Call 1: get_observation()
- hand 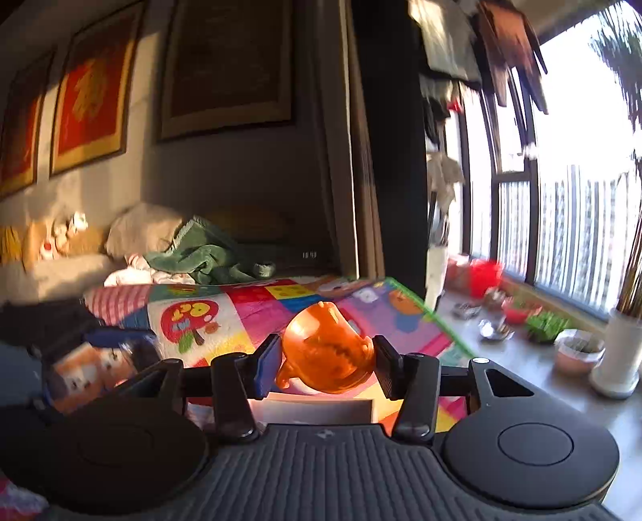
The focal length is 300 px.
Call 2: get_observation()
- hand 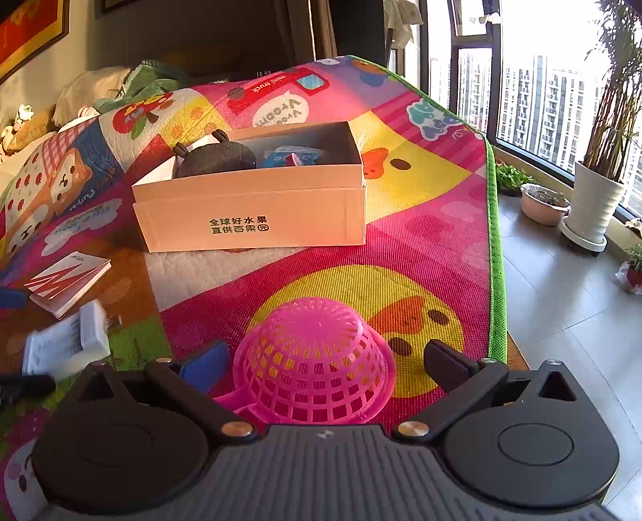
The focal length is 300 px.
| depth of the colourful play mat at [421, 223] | 27 centimetres |
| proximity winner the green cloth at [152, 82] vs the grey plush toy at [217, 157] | the grey plush toy |
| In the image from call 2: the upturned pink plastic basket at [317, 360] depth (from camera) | 11 centimetres |
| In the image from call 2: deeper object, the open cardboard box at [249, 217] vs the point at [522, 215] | the point at [522, 215] |
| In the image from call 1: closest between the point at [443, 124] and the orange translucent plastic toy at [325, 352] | the orange translucent plastic toy at [325, 352] |
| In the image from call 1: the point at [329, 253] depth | 102 centimetres |
